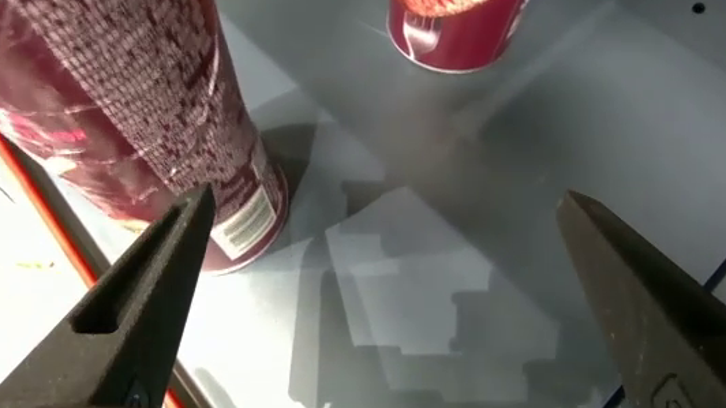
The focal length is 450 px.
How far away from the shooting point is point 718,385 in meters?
0.07

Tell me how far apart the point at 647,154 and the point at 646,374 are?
0.548ft

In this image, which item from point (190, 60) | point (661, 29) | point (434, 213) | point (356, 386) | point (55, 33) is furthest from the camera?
point (661, 29)

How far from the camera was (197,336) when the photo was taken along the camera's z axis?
0.597ft

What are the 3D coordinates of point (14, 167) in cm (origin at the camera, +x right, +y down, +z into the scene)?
(-17.2, -1.8, 21.4)

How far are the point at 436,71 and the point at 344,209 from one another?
0.09m

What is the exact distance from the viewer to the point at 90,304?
77mm

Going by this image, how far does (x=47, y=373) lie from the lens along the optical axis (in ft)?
0.21

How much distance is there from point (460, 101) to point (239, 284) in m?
0.14

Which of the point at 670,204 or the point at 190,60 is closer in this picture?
the point at 190,60

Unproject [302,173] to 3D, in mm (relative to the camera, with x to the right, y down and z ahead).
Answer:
(-29, -14, 213)

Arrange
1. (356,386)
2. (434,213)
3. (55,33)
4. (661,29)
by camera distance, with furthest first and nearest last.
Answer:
1. (661,29)
2. (434,213)
3. (356,386)
4. (55,33)

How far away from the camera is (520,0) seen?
0.654ft

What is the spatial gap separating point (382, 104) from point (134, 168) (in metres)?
0.15

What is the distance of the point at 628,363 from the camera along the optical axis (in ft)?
0.29

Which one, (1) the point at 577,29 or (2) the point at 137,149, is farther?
(1) the point at 577,29

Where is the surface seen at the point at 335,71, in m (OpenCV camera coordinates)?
(-0.015, -0.072, 0.243)

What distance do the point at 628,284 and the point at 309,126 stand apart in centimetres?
16.9

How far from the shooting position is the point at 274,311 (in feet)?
0.61

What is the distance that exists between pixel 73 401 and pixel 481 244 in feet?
0.54

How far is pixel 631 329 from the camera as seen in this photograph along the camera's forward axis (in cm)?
8.7

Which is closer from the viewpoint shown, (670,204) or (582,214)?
(582,214)

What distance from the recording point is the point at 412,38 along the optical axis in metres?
0.23
